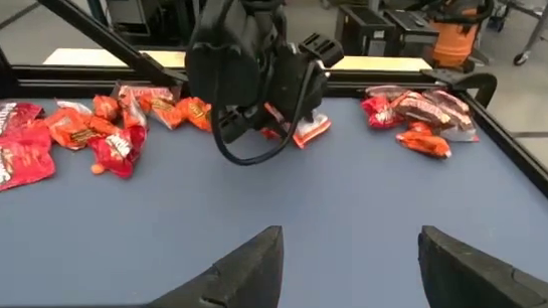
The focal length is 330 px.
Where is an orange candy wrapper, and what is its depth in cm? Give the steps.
Location: (425, 144)
Edge pixels: (399, 134), (449, 151)
Apparent span = sqrt((449 - 399)**2 + (151 - 134)**2) = 53 px
Physical span ~ 7.6 cm
Depth = focal length * physical span / apparent span = 330 * 7.6 / 53 = 47.3 cm
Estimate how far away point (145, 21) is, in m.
2.277
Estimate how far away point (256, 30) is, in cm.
27.6
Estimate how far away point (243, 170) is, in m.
0.400
